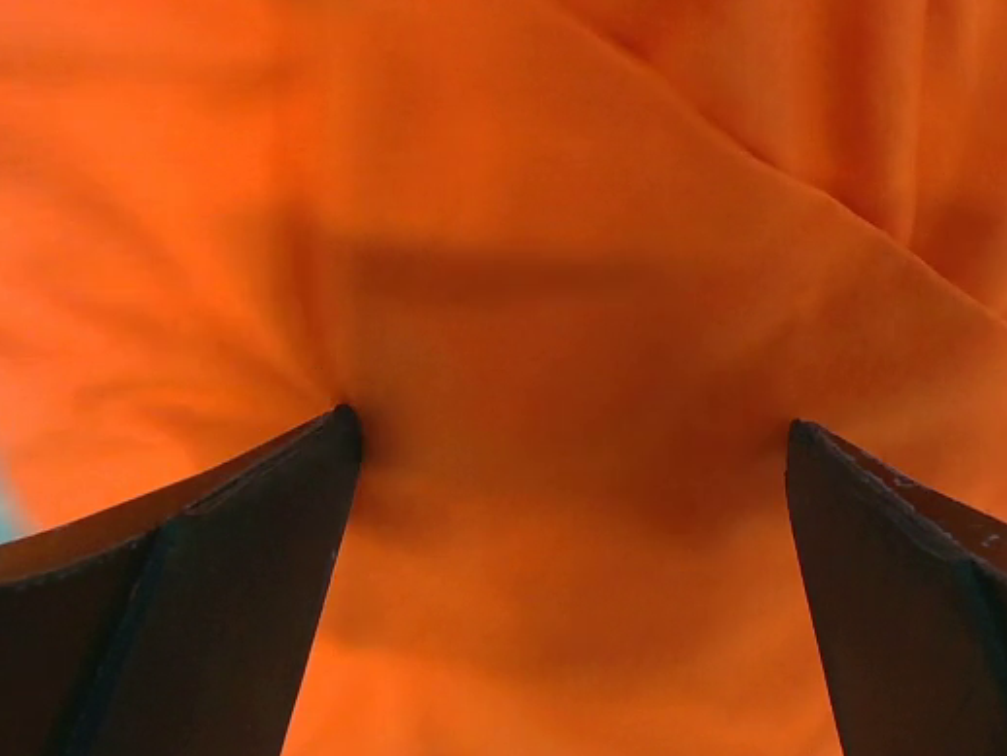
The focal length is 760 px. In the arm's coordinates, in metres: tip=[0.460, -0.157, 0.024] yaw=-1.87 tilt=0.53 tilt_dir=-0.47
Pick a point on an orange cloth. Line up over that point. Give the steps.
Orange cloth: at (591, 173)
Going straight down, the gripper lands at: (569, 433)
Offset right in the image ≈ 0.005 m
Offset up in the image ≈ 0.050 m
Image right, in the arm's axes = (cos(yaw), sin(yaw)) = (cos(-1.87), sin(-1.87)) = (-0.295, -0.956)
Image up, in the arm's axes = (-sin(yaw), cos(yaw)) = (0.956, -0.295)
Move = offset right * image right + offset up * image up = 0.005 * (-0.295, -0.956) + 0.050 * (0.956, -0.295) = (0.046, -0.020) m
Goal = tip + move = (0.460, -0.157) + (0.046, -0.020) = (0.506, -0.177) m
Length of the move = sqrt(0.046^2 + (-0.020)^2) = 0.050 m
Already lined up (within 0.02 m)? 0.050 >= 0.02, so no
